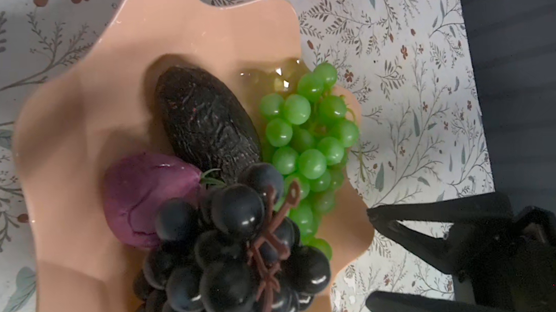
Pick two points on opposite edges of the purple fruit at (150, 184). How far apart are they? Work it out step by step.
Actual size: about 5.0 cm
Edges: (112, 232), (173, 156)
Size in the image = sqrt((173 - 112)^2 + (232 - 156)^2) = 97 px
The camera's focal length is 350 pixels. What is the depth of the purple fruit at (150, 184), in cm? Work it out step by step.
Depth = focal length * actual size / size in the image = 350 * 5.0 / 97 = 18.0 cm
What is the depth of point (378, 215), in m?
0.230
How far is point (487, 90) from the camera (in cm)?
63.7
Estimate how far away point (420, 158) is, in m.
0.471
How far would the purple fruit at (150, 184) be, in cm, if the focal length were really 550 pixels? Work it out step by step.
Depth = focal length * actual size / size in the image = 550 * 5.0 / 97 = 28.4 cm
